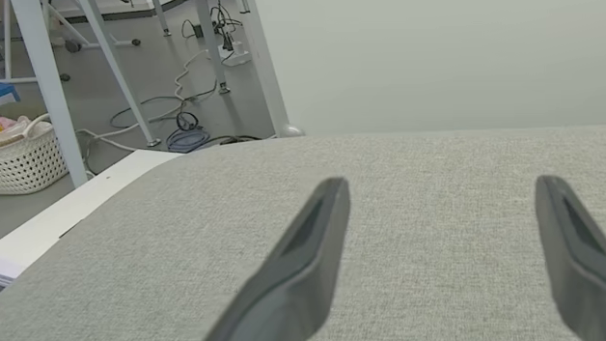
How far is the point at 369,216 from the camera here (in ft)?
1.044

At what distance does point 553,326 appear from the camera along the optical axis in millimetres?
206

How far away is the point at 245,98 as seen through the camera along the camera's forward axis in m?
1.674

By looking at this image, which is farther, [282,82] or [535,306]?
[282,82]

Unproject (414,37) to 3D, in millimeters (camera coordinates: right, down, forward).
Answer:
(147, -180, 613)

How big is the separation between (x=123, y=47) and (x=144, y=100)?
829 millimetres

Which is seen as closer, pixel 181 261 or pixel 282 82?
pixel 181 261

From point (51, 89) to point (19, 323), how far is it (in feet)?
2.785

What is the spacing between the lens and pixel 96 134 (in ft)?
5.309

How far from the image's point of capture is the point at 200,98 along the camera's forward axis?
68.41 inches

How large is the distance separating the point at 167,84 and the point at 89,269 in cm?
163.7

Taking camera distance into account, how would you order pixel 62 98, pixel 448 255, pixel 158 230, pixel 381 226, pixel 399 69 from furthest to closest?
pixel 62 98 > pixel 399 69 > pixel 158 230 > pixel 381 226 > pixel 448 255

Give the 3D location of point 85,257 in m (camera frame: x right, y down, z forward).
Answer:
(-0.153, 0.063, 0.388)

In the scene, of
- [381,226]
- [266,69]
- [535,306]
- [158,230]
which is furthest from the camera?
[266,69]

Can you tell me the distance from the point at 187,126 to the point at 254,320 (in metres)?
1.471

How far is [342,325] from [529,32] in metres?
0.476

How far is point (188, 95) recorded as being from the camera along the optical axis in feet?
5.869

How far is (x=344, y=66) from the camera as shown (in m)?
0.677

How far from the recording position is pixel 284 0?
0.655 m

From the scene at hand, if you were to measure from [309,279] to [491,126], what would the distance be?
0.630m

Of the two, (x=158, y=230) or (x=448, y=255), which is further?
(x=158, y=230)

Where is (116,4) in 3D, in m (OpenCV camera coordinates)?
(-0.936, -0.861, 2.692)

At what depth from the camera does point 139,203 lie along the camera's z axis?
17.24 inches
